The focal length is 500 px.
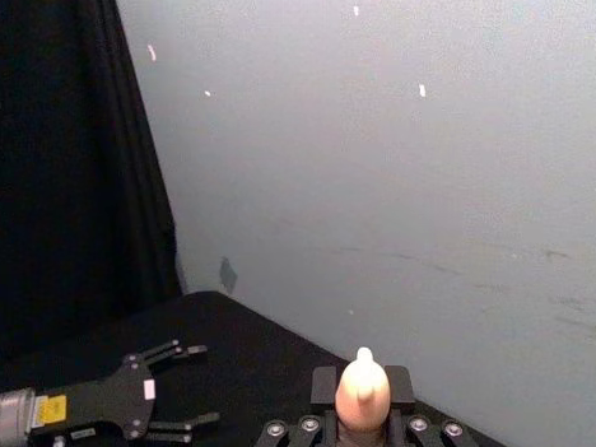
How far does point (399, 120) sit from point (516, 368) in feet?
0.884

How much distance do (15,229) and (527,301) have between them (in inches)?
34.48

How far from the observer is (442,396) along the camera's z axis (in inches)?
21.92

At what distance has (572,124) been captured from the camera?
364 millimetres

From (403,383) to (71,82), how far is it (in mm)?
982

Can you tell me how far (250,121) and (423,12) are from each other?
0.335 m

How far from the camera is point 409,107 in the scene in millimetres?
488

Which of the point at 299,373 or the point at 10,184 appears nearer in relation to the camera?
the point at 299,373

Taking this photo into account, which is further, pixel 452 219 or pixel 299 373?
pixel 299 373

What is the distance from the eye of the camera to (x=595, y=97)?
34.6cm

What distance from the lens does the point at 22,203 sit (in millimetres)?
942

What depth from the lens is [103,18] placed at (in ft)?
3.146

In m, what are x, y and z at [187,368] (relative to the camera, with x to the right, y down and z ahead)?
(-0.155, 0.207, 0.727)

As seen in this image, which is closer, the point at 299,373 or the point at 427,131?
the point at 427,131

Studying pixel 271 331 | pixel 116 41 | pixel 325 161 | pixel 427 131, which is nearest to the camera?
pixel 427 131

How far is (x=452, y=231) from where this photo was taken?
1.590ft

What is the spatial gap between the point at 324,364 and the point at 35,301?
0.603 metres

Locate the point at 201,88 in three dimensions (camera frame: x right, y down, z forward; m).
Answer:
(-0.151, -0.214, 0.807)

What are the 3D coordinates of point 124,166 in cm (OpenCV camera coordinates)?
(-33.2, -11.0, 99.2)

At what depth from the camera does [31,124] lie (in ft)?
3.066

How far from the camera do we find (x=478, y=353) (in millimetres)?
500

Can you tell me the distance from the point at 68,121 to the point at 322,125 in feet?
1.939

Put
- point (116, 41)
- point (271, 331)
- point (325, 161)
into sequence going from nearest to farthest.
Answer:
point (325, 161) → point (271, 331) → point (116, 41)
